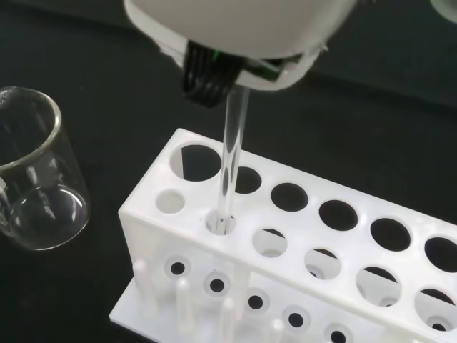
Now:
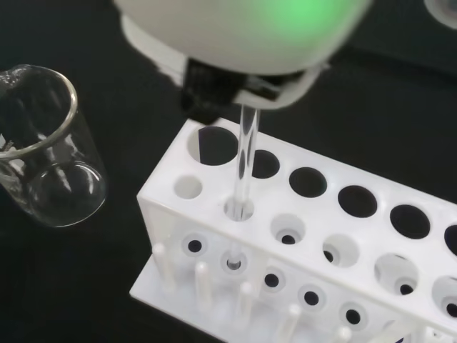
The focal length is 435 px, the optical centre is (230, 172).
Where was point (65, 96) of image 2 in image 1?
[49, 118]
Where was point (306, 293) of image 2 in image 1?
[291, 315]
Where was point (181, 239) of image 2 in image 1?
[163, 261]
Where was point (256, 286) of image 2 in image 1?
[239, 305]
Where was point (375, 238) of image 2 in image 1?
[357, 250]
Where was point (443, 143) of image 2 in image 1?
[421, 166]
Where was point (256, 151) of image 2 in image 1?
[239, 168]
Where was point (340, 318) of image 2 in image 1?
[325, 338]
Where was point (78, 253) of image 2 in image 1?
[57, 276]
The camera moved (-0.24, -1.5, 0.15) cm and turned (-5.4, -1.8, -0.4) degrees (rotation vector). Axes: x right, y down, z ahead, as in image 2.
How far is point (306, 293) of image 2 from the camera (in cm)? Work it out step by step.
Match in image 1: (291, 315)
Lens distortion: small
Without the rotation = (291, 315) rotated by (5.4, 1.8, 0.4) degrees = (302, 272)
Shift in y = 272 − 293 = -21 px
Pixels from centre = 272 − 172 = 100 px
Depth = (focal length × move down − pixels from centre × move ahead) ÷ shift = (435 × (-1.5) − 100 × 0.15) ÷ (-21) = (-652.5 − 15) ÷ (-21) = -667.5 ÷ (-21) = 31.8 cm
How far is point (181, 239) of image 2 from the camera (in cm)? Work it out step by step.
Match in image 1: (163, 261)
Lens distortion: small
Without the rotation = (163, 261) rotated by (5.4, 1.8, 0.4) degrees = (177, 218)
Shift in y = 218 − 239 = -21 px
Pixels from centre = 218 − 172 = 46 px
Depth = (focal length × move down − pixels from centre × move ahead) ÷ shift = (435 × (-1.5) − 46 × 0.15) ÷ (-21) = (-652.5 − 6.9) ÷ (-21) = -659.4 ÷ (-21) = 31.4 cm
